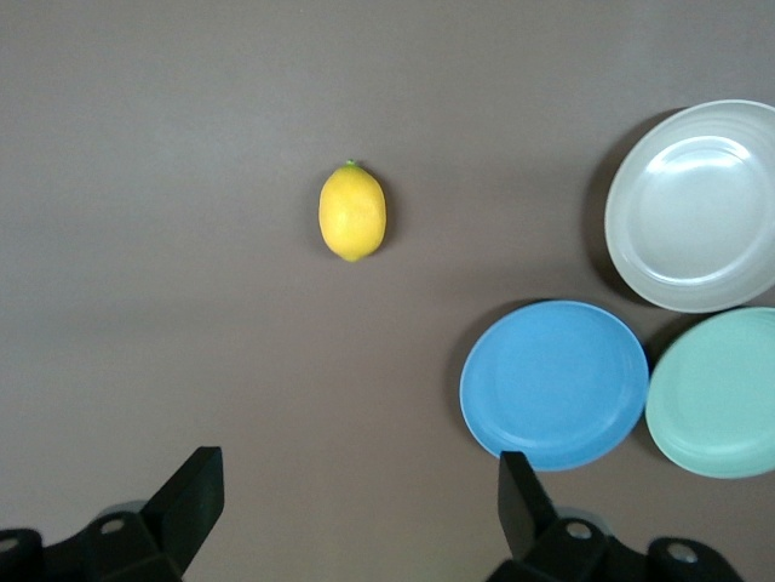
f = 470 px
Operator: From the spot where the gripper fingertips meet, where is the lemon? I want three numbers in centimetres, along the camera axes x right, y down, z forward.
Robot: [-2.5, -13.6, 25.3]
